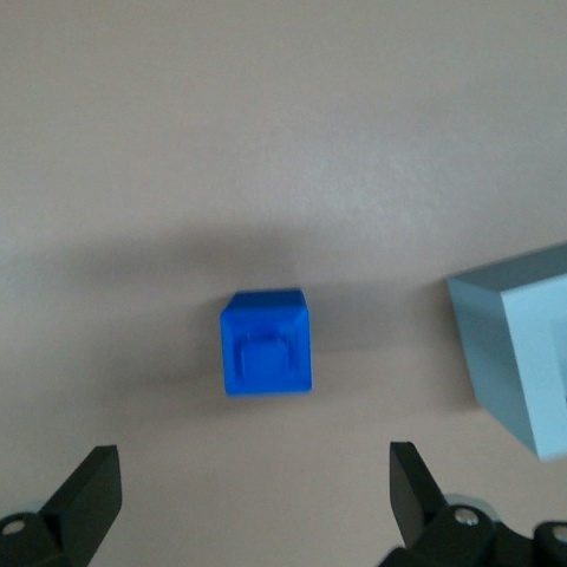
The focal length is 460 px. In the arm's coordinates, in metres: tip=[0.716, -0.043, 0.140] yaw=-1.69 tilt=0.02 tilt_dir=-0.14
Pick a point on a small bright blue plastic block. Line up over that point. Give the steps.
Small bright blue plastic block: pixel (267, 344)
Where the gripper would land: (267, 382)
Gap right in the image ≈ 0.001 m
Gap up in the image ≈ 0.019 m
Image right, in the arm's axes = (cos(yaw), sin(yaw)) = (cos(-1.69), sin(-1.69)) = (-0.119, -0.993)
Image up, in the arm's axes = (-sin(yaw), cos(yaw)) = (0.993, -0.119)
Move = gap right · image right + gap up · image up = 0.001 · (-0.119, -0.993) + 0.019 · (0.993, -0.119) = (0.019, -0.003) m
New position = tip + move = (0.716, -0.043) + (0.019, -0.003) = (0.735, -0.046) m
Distance to move = √(0.019² + (-0.003)²) = 0.019 m
Lined up before moving (within 0.02 m)? 0.019 < 0.02, so yes
